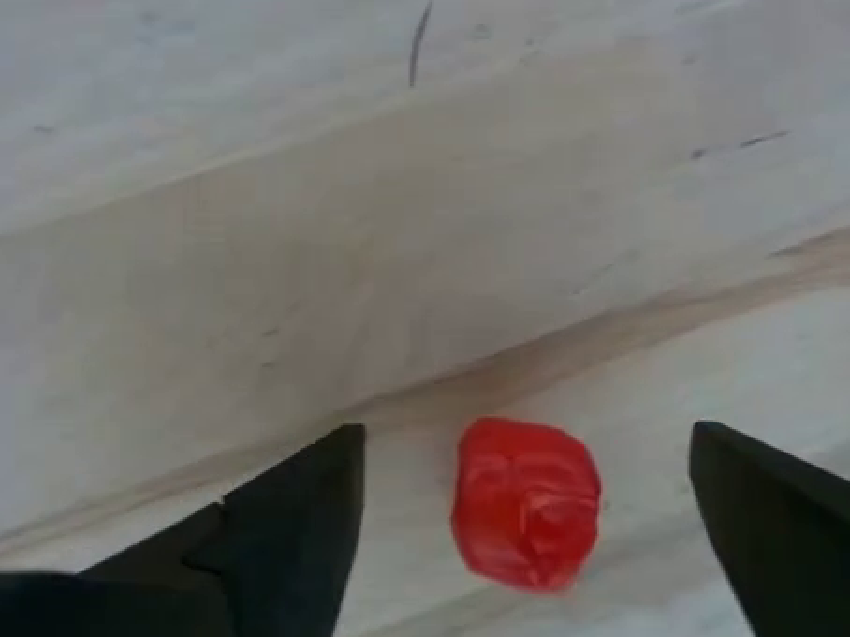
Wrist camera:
gripper opening for the small red fruit at pixel (527, 501) (centimeters):
2.4
